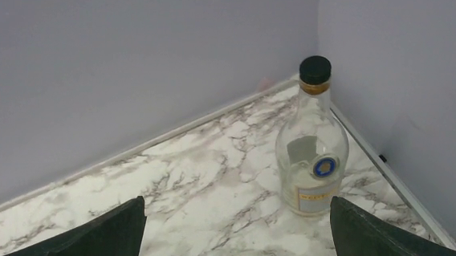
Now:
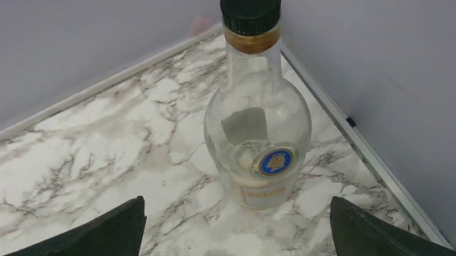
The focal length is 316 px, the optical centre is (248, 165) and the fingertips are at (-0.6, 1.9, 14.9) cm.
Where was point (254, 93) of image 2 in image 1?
[311, 124]
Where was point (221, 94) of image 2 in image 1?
[290, 124]
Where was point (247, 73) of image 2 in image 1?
[308, 110]
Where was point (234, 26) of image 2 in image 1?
[305, 79]
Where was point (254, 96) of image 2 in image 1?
[310, 127]
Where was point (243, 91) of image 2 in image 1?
[304, 123]
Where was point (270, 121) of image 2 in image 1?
[321, 145]
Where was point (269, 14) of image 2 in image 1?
[324, 74]
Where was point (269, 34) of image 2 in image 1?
[324, 84]
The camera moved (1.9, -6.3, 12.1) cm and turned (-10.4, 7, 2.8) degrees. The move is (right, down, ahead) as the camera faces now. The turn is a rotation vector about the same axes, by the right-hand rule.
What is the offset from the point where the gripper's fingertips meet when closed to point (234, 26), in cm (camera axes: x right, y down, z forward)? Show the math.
Match in image 1: (305, 79)
Lens distortion: small
Corrected for the turn = (305, 79) rotated by (10.4, -7, -2.8) degrees = (262, 13)
Shift in x = 262 - 234 = 28 px
Pixels from centre = 262 - 248 = 14 px
Depth = (focal length · move right - pixels from centre · move ahead) / shift = (316 · 1.9 - 14 · 12.1) / 28 = (600.4 - 169.4) / 28 = 431 / 28 = 15.4 cm
Right of the camera = (x - centre x) · depth / focal length = (234 - 248) · 15.4 / 316 = -0.7 cm
Down from the camera = (y - centre y) · depth / focal length = (26 - 165) · 15.4 / 316 = -6.8 cm
Offset = (right, down, depth) - fingertips = (-0.7, -6.8, 15.4) - (-0.6, 1.9, 14.9) = (-0.1, -8.7, 0.5) cm
Between the fingers? no
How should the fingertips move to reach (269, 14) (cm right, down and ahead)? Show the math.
Match in image 1: (324, 74)
Lens distortion: small, but there's too little parallax to triangulate reliably
Estimated depth ≈ 14.0 cm
Right of the camera = (x - centre x) · depth / focal length = (269 - 248) · 14.0 / 316 = 0.9 cm
Down from the camera = (y - centre y) · depth / focal length = (14 - 165) · 14.0 / 316 = -6.7 cm
Offset = (right, down, depth) - fingertips = (0.9, -6.7, 14.0) - (-0.6, 1.9, 14.9) = (1.5, -8.6, -0.9) cm
Between the fingers? no
